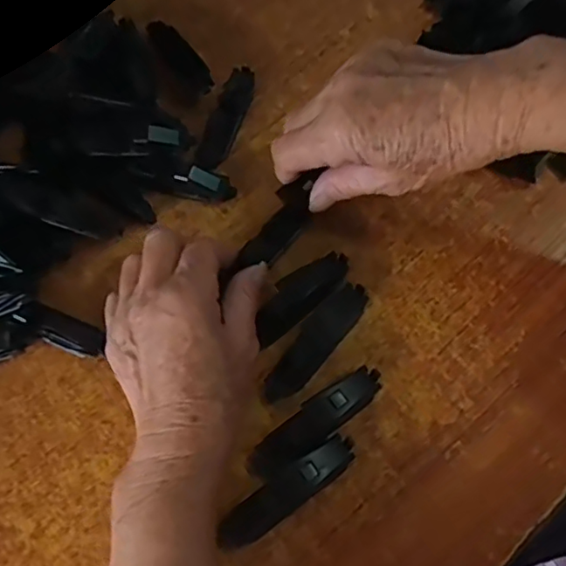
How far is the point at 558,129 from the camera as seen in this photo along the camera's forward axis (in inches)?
9.98

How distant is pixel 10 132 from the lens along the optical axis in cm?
39.3

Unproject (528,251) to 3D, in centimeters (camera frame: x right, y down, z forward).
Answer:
(15.0, -2.0, 35.3)

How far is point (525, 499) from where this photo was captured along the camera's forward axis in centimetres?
29.8

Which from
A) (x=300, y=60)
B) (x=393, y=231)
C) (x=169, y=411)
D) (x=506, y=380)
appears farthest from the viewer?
(x=300, y=60)

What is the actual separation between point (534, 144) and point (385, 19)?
8.24 inches

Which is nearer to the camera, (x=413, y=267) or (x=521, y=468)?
(x=521, y=468)

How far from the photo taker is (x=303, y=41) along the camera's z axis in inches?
16.61

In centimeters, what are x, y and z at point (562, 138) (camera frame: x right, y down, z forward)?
(12.4, -6.4, 25.6)

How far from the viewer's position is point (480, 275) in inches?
13.66

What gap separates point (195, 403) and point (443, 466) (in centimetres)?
13.8

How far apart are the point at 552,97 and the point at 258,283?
0.18m

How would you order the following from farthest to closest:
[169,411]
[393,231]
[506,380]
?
[393,231] > [506,380] > [169,411]

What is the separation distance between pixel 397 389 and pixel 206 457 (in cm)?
11.6

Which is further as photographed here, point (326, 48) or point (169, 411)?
point (326, 48)

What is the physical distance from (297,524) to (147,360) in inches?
4.62

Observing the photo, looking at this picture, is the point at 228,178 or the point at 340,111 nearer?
the point at 340,111

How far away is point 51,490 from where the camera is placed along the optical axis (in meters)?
0.32

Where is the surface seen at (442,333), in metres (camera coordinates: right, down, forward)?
(0.093, 0.029, 0.337)

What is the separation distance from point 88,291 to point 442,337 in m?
0.22

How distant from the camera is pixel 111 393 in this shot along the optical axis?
0.34 m

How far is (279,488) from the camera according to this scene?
0.31m

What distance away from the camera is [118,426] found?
329 mm
